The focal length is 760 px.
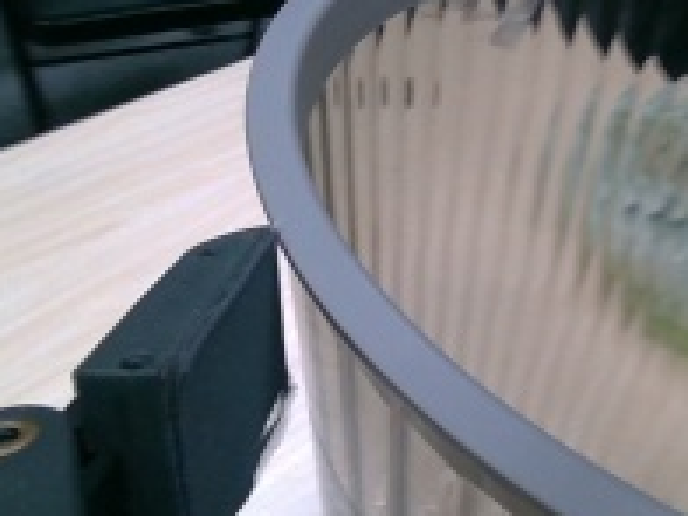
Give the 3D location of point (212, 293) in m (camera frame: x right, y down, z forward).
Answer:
(-0.014, 0.004, 0.086)

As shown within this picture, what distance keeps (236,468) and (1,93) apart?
1886 millimetres

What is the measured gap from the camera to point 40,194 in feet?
1.691

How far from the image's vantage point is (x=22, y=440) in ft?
0.230

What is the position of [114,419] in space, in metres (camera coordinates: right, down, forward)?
(-0.020, 0.015, 0.073)

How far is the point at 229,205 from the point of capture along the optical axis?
0.509 meters

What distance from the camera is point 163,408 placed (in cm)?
7.2

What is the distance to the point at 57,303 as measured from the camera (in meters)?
0.446

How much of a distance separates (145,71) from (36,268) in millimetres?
1420

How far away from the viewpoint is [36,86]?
4.101 ft

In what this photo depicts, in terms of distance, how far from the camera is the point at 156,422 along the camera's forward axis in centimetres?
7.2

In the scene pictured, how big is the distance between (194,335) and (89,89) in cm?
178.5

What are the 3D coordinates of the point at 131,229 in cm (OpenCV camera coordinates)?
(-12.8, -1.7, 49.2)

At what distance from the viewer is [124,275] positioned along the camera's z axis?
0.462 m

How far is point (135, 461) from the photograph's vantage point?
2.91 inches

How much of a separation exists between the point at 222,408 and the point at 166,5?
4.023 feet
